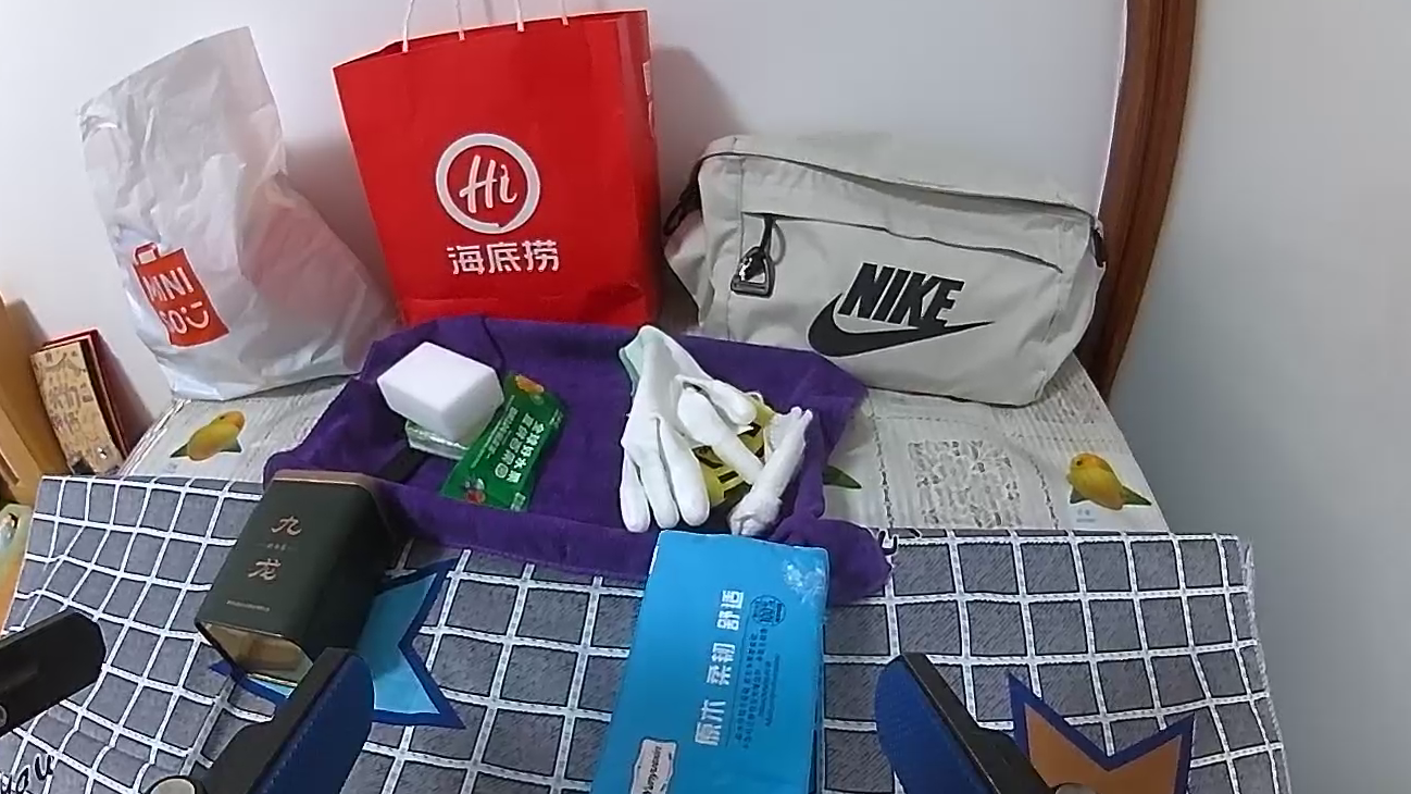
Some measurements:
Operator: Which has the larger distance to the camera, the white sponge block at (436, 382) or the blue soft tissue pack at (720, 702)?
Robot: The more distant is the white sponge block.
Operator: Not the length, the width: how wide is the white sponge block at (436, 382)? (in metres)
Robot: It measures about 0.055 metres.
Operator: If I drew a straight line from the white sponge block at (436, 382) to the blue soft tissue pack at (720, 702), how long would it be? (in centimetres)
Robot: Around 28.4 centimetres, point to point.
